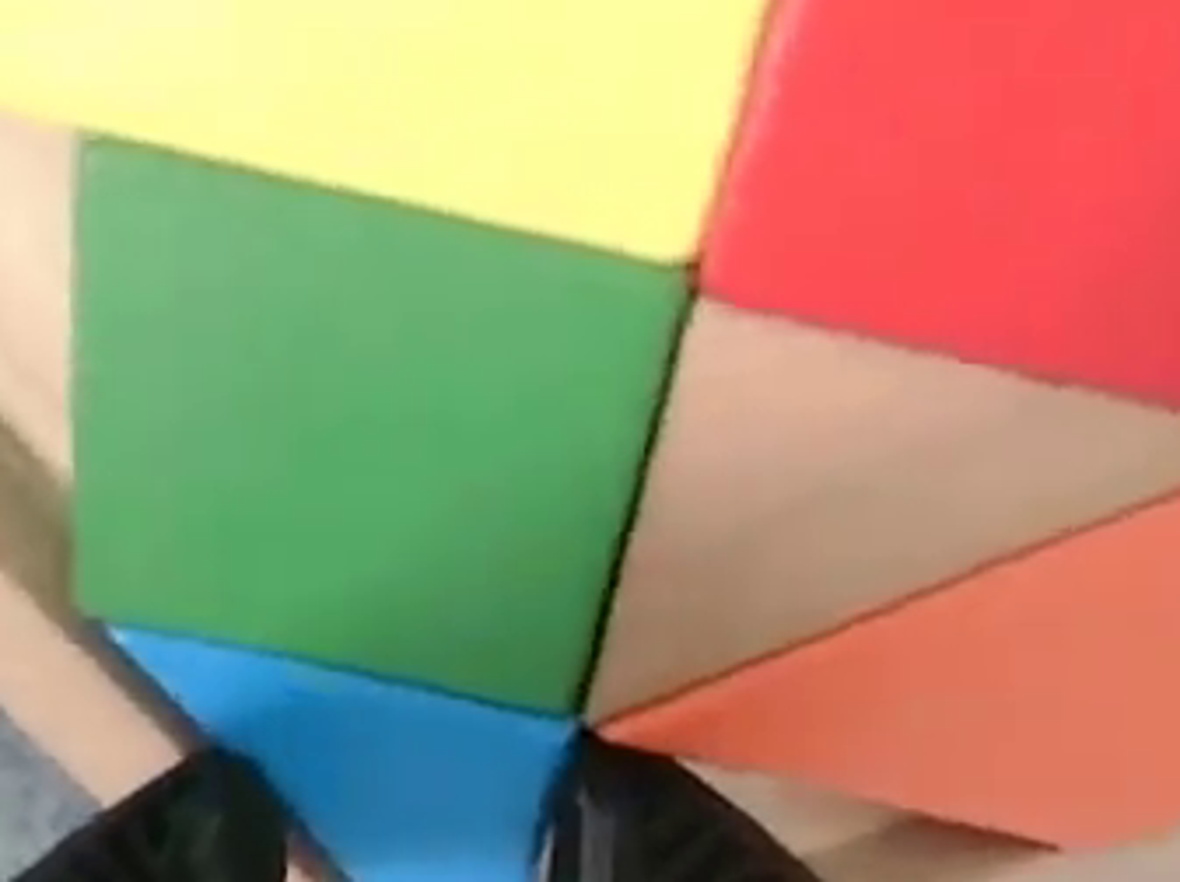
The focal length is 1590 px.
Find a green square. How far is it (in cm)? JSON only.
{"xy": [365, 418], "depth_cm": 11.3}
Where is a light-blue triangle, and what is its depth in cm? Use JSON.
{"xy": [421, 785], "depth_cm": 13.6}
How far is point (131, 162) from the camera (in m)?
0.104
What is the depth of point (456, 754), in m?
0.133
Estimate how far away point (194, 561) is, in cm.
12.4
